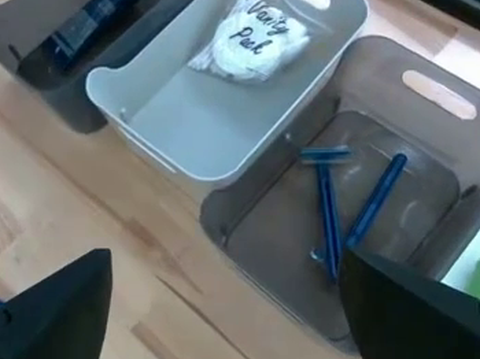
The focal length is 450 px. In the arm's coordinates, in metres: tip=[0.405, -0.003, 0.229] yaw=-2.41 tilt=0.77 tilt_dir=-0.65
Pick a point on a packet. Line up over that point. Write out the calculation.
Packet: at (257, 34)
Spot straight below the gripper: (263, 345)
Gap right in the image ≈ 0.009 m
Gap up in the image ≈ 0.249 m
Image right, in the arm's axes = (cos(yaw), sin(yaw)) = (cos(-2.41), sin(-2.41)) = (-0.744, -0.668)
Image up, in the arm's axes = (-sin(yaw), cos(yaw)) = (0.668, -0.744)
Move = gap right * image right + gap up * image up = 0.009 * (-0.744, -0.668) + 0.249 * (0.668, -0.744) = (0.160, -0.191) m
Target = tip + move = (0.405, -0.003) + (0.160, -0.191) = (0.565, -0.194) m
Distance to move = sqrt(0.160^2 + (-0.191)^2) = 0.249 m
Lined up to begin with (within 0.02 m)? 0.249 >= 0.02, so no
